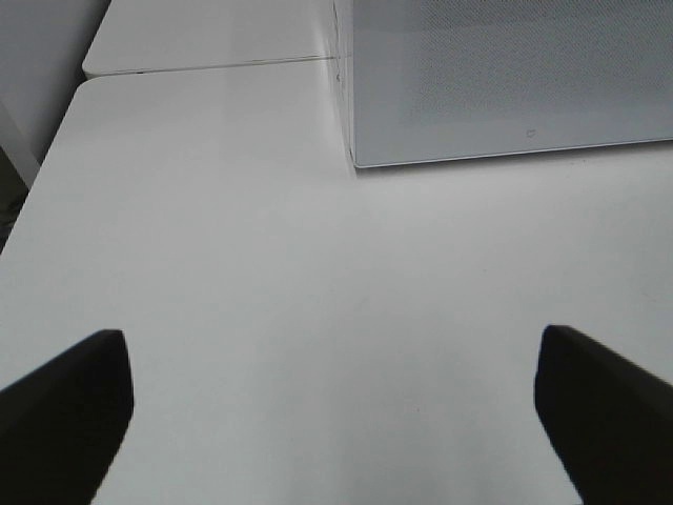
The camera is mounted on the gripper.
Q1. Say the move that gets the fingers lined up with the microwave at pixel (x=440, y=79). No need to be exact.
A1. Move 10 cm right and 3 cm up.

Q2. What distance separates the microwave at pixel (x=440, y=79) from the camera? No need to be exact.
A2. 45 cm or so.

